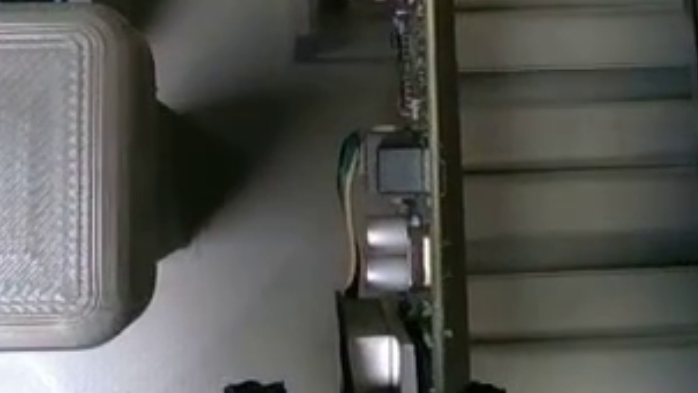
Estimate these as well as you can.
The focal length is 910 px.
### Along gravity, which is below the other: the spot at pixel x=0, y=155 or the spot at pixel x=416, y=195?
The spot at pixel x=416, y=195.

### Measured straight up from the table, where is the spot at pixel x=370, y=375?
8 cm.

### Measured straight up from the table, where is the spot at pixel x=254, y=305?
0 cm.

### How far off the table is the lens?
21 cm.

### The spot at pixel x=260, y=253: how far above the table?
0 cm.

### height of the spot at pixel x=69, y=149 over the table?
14 cm.

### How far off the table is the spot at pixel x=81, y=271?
14 cm.

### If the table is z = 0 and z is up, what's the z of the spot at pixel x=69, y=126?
14 cm.

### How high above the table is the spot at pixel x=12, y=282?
14 cm.

